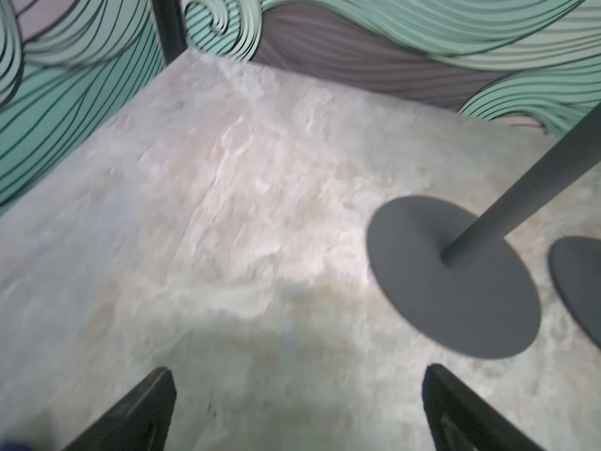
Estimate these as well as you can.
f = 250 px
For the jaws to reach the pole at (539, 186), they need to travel 13.3 centimetres right, 4.5 centimetres up and 7.2 centimetres forward.
